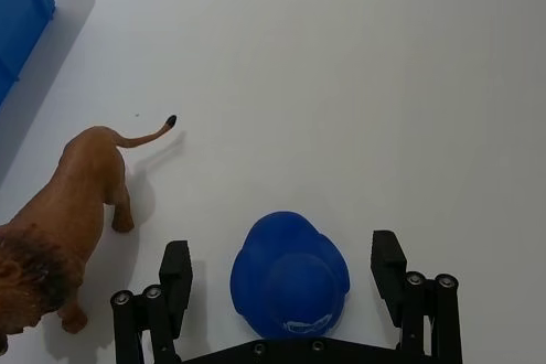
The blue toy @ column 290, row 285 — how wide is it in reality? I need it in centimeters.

4.6 cm

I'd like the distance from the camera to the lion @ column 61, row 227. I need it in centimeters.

14.3 cm

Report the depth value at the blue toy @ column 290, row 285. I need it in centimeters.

15.0 cm

